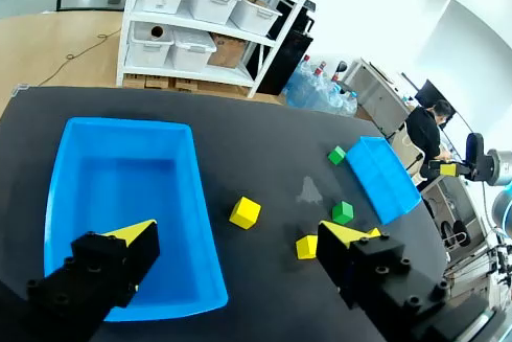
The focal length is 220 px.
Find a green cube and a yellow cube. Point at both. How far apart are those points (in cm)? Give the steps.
Green cube: pixel (344, 212), depth ≈ 36.1 cm
Yellow cube: pixel (246, 211), depth ≈ 29.0 cm
Offset in the image plane ≈ 19.1 cm
Depth offset = 36.1 - 29.0 = 7.1 cm
Total distance = √(offset in the image plane² + depth offset²) = √(19.1² + 7.1²) = 20.4 cm
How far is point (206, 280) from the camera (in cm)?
19.8
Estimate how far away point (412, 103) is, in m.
2.20
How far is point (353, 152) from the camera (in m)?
0.52
